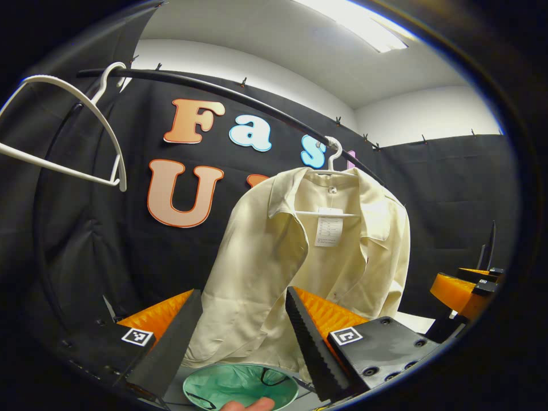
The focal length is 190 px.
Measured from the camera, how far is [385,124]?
173.2 cm

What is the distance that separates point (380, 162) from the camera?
1.411 m

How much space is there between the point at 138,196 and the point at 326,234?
74.2 centimetres

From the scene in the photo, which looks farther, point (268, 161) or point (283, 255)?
point (268, 161)

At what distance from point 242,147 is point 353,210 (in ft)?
2.319

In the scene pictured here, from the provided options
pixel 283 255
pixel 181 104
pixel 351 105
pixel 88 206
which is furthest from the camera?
pixel 351 105

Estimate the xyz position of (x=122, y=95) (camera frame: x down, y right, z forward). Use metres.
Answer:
(-0.688, -0.763, 0.535)

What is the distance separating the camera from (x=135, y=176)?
0.620m

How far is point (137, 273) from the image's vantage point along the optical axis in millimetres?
608

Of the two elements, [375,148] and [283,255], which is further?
[375,148]

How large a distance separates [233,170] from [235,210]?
532mm

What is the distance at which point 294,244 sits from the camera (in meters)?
0.336

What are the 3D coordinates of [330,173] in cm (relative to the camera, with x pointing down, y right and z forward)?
(-7.6, 12.1, 37.0)

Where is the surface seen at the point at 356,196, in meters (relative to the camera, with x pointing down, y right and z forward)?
(-0.023, 0.178, 0.364)

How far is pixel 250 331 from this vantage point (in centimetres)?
32.2

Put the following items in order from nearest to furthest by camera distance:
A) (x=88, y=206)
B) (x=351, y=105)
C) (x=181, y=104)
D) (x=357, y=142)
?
(x=88, y=206)
(x=181, y=104)
(x=357, y=142)
(x=351, y=105)

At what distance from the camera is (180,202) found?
2.336 ft

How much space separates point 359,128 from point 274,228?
7.794ft

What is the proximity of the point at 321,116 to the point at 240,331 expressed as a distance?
135.4 cm

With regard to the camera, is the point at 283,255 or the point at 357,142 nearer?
the point at 283,255

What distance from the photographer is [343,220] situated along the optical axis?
13.88 inches

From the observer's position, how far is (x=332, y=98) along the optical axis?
1.787 meters

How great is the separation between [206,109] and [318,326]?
3.407 feet
